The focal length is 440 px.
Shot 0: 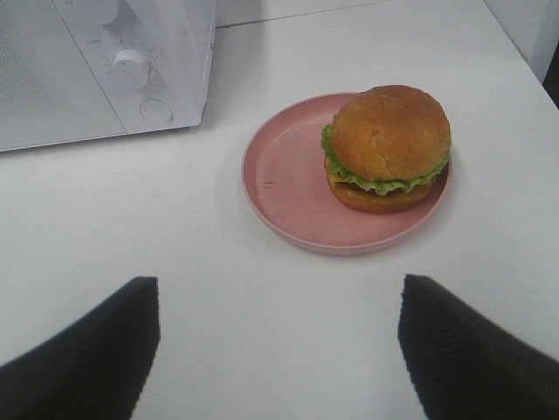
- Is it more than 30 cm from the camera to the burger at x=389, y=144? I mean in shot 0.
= yes
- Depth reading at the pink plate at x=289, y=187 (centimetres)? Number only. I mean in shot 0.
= 45.5
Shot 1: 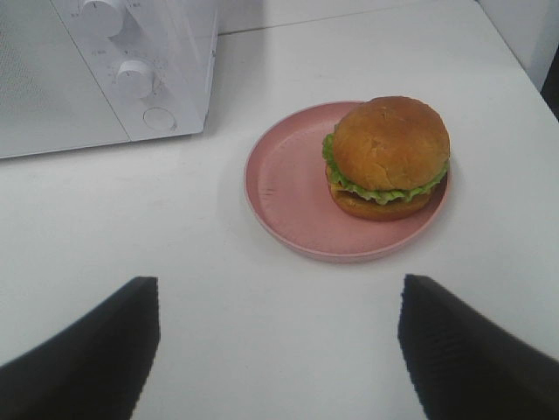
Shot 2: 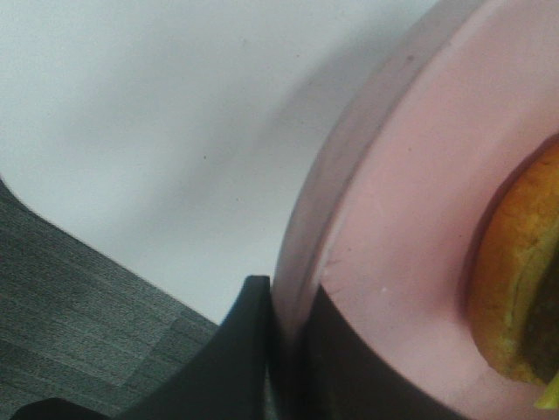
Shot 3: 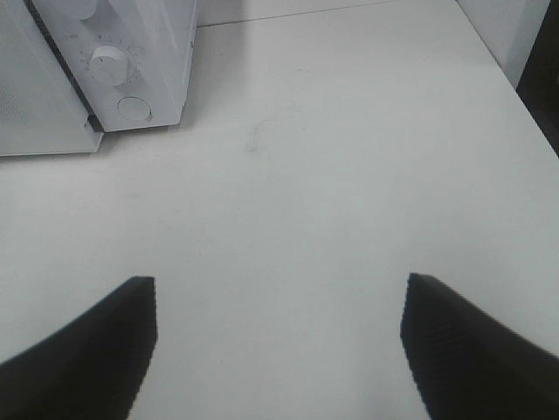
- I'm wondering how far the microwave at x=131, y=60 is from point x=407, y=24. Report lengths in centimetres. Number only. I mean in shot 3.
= 39.9
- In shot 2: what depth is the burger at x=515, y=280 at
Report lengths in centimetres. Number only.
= 14.5
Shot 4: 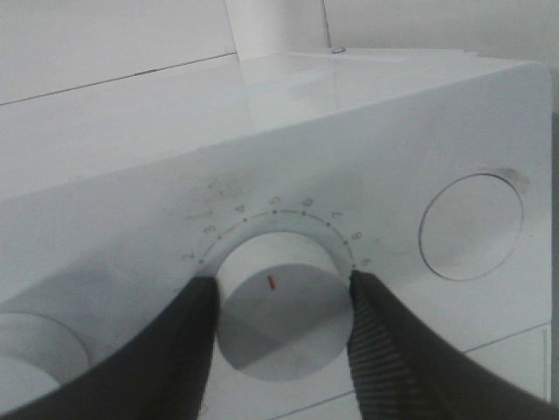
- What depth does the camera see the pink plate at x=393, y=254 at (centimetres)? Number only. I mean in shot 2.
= 13.4
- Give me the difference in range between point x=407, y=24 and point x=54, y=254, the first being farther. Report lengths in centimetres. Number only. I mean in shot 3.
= 20.4
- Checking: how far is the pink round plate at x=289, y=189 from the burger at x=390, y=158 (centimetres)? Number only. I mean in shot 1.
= 13.7
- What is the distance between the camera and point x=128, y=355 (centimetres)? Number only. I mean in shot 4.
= 7.8
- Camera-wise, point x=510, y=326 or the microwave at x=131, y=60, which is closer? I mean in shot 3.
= point x=510, y=326
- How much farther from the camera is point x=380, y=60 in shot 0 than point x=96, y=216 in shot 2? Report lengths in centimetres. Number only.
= 37.4
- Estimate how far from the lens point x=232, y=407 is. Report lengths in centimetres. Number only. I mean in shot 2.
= 6.2
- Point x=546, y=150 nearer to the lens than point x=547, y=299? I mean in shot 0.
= no
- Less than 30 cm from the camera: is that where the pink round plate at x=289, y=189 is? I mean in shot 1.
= no
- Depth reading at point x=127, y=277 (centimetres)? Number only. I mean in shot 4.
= 11.6
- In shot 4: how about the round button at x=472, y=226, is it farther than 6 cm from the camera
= yes
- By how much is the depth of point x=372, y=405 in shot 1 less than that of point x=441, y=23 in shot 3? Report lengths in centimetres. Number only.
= 30.4
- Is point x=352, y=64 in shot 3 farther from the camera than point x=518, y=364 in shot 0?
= yes
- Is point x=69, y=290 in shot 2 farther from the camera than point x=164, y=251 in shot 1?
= yes
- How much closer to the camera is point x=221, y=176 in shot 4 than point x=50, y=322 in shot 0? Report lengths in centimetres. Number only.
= 28.4
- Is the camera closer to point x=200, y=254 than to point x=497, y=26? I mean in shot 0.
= yes
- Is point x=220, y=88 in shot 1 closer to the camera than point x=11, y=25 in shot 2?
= no
